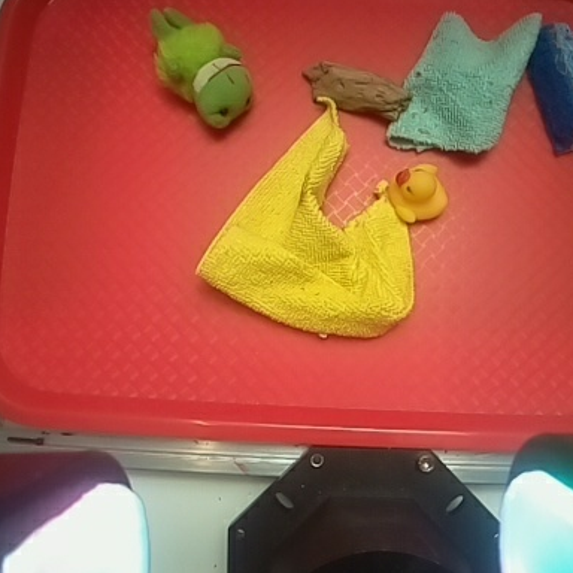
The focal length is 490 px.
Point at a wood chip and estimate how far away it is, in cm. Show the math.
Position in the image: (357, 85)
Opposite edges: (304, 78), (406, 103)
Size in pixels = √((406 - 304)² + (103 - 78)²) = 105 px
True size ≈ 6.6 cm
Depth = focal length · true size / size in pixels = 490 · 6.6 / 105 = 30.8 cm
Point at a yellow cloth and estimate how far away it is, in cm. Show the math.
Position in the image: (309, 249)
Opposite edges: (258, 183), (413, 302)
Size in pixels = √((413 - 258)² + (302 - 183)²) = 195 px
True size ≈ 11.7 cm
Depth = focal length · true size / size in pixels = 490 · 11.7 / 195 = 29.4 cm
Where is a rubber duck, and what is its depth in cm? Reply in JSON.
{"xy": [417, 194], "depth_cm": 29.1}
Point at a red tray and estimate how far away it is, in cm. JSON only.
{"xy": [18, 306], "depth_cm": 30.1}
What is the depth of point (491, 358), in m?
0.297
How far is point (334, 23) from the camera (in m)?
0.316
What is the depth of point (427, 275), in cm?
30.2
